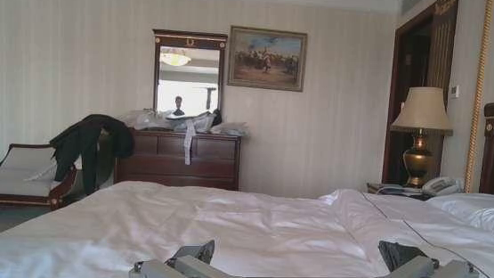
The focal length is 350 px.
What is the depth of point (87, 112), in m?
3.640
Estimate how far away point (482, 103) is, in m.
2.231
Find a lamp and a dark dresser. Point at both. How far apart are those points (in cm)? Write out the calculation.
Lamp: at (422, 116), depth: about 240.8 cm
Dark dresser: at (157, 159), depth: about 326.0 cm
Difference across the image: about 215.9 cm
Depth difference = 326.0 - 240.8 = 85.2 cm
Straight-line distance = sqrt(difference across the image^2 + depth difference^2) = sqrt(215.9^2 + 85.2^2) = 232.1 cm
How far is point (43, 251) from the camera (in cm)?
81.9
